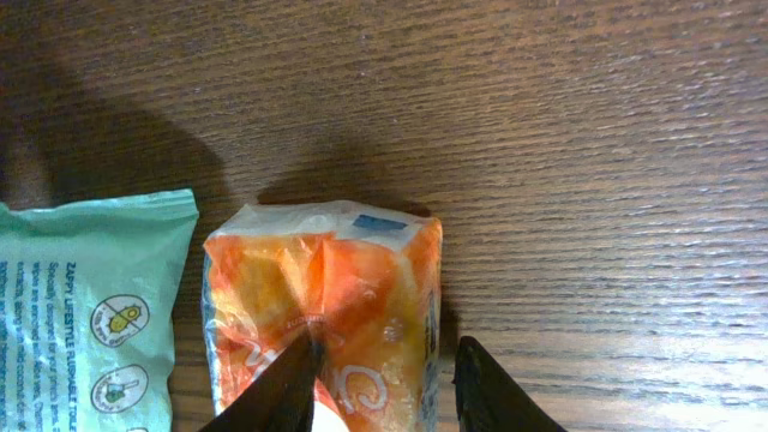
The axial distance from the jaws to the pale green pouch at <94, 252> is 0.9 cm.
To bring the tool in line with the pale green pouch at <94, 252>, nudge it left.
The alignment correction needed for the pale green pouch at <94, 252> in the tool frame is 6.9 cm left and 2.4 cm up.
